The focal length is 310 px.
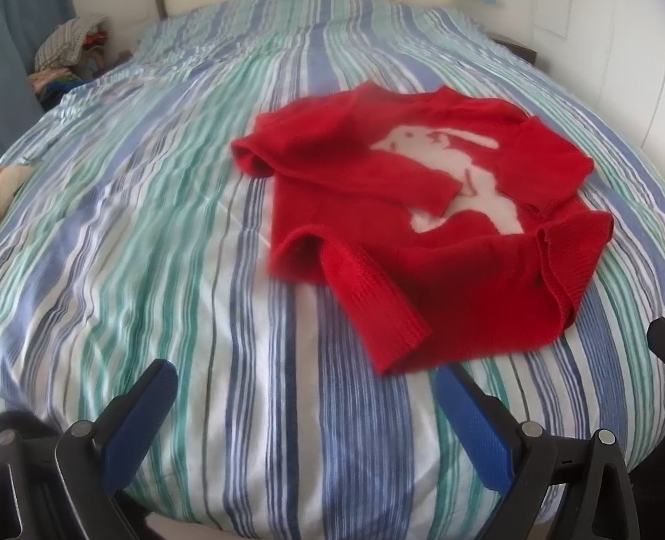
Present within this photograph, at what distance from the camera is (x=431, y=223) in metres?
0.25

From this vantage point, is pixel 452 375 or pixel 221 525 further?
pixel 221 525

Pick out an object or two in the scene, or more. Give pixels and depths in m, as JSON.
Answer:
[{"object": "striped bed", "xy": [218, 293], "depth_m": 0.206}]

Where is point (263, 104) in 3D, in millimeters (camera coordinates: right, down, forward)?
(-100, -251, 413)

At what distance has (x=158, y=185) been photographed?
0.959 feet

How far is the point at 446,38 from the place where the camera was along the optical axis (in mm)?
855

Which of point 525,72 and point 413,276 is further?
point 525,72

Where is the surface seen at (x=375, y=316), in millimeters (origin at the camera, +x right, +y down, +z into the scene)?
(25, 26, 175)

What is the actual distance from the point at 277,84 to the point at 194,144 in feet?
0.75

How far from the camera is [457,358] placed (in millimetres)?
176

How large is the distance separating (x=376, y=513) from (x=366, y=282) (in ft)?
0.45

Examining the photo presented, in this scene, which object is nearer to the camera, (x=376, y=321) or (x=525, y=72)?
(x=376, y=321)

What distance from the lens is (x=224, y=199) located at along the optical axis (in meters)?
0.27

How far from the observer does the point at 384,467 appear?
0.14 meters

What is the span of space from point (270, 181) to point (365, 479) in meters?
0.26

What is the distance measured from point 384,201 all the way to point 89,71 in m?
2.21

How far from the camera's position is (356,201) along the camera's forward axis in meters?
0.27

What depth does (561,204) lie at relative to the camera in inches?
10.53
